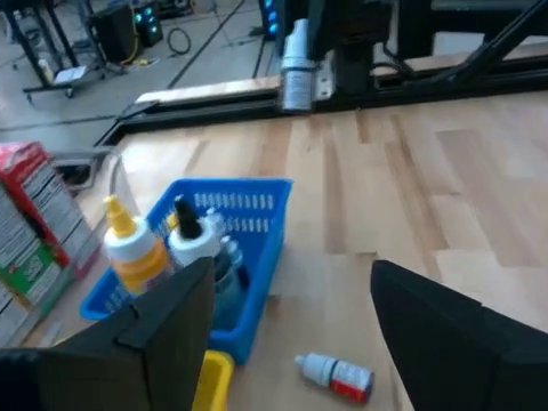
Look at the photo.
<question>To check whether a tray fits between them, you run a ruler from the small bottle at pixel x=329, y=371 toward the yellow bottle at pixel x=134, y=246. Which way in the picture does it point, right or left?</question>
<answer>Left</answer>
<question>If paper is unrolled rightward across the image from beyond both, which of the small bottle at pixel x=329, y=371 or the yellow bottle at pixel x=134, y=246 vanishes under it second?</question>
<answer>The small bottle</answer>
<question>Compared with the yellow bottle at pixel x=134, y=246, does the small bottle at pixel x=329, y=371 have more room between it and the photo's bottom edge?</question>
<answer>No</answer>
